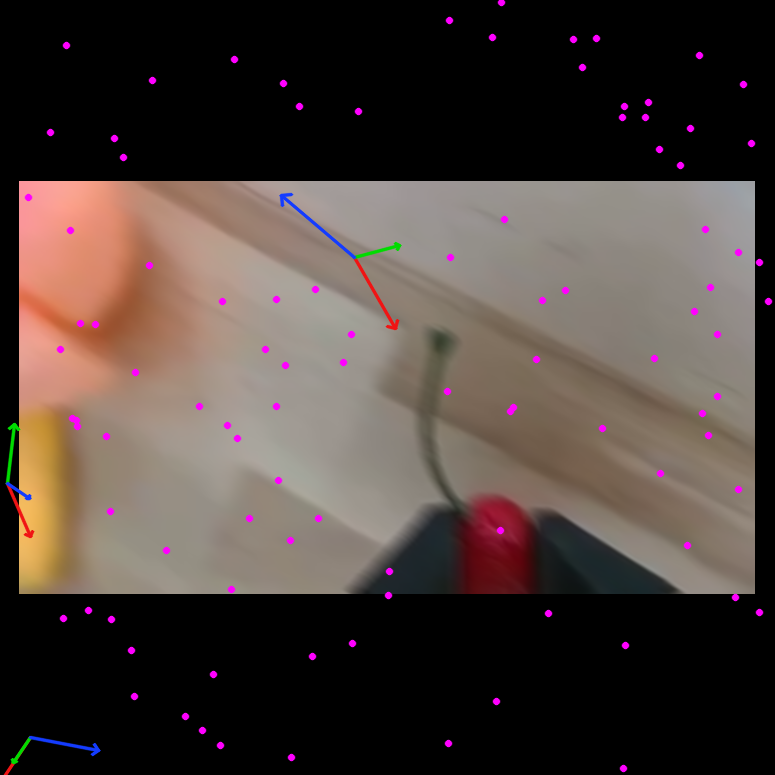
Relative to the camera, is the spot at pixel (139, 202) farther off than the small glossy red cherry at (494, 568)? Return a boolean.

True

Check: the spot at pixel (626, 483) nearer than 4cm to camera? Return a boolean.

False

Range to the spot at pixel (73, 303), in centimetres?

Roughly 11.1cm

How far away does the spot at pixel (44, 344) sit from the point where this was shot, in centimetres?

Roughly 10.8cm

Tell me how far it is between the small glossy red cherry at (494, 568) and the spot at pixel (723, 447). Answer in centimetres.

Roughly 4.6cm

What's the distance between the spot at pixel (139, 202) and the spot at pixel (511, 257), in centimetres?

Roughly 7.6cm

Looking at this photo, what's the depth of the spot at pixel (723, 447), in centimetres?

Roughly 10.2cm

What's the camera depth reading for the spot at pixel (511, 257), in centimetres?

Roughly 10.8cm

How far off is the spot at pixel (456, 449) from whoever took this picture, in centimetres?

Roughly 11.9cm

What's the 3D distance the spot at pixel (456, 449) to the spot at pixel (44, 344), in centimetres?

Roughly 7.3cm

